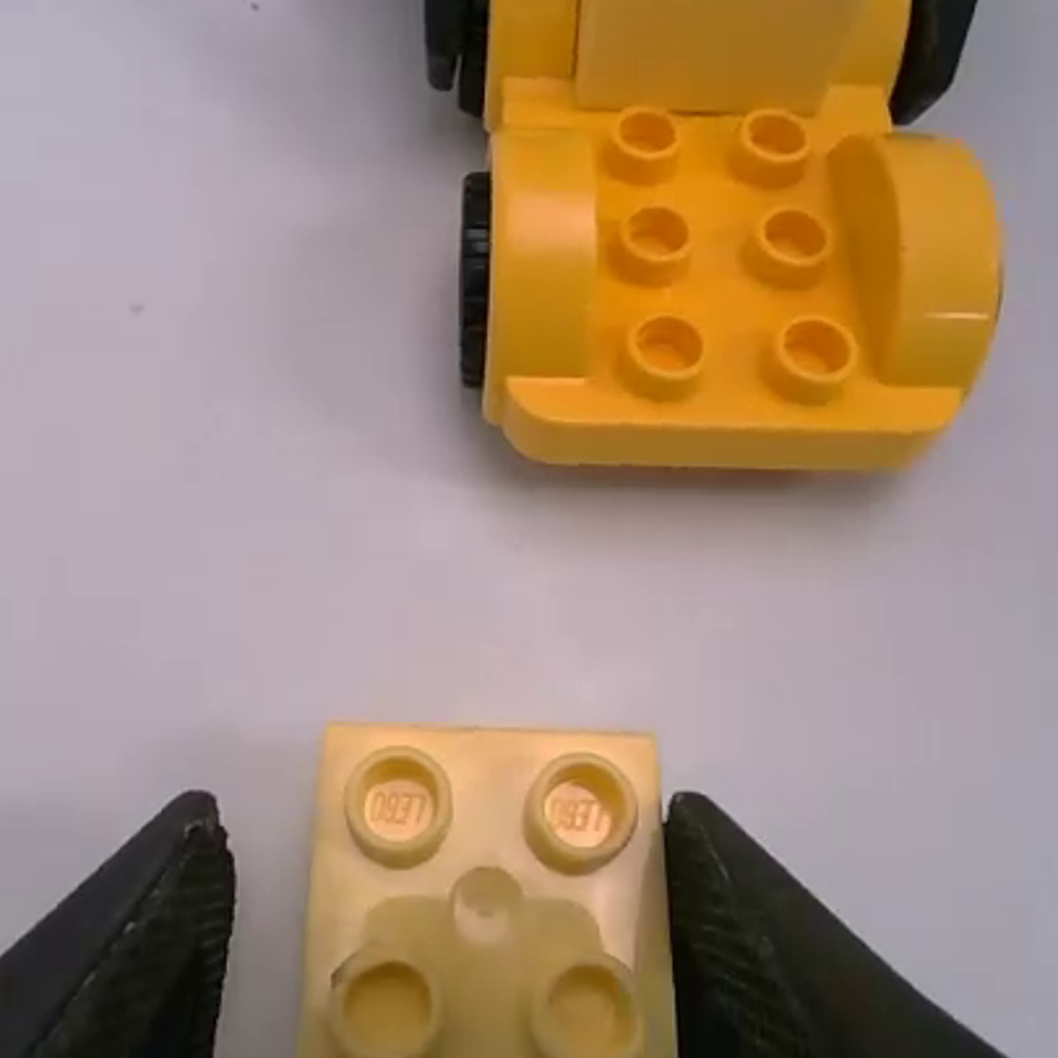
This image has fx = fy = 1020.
The breadth of the yellow block at 762,287 is about 5.4 centimetres.
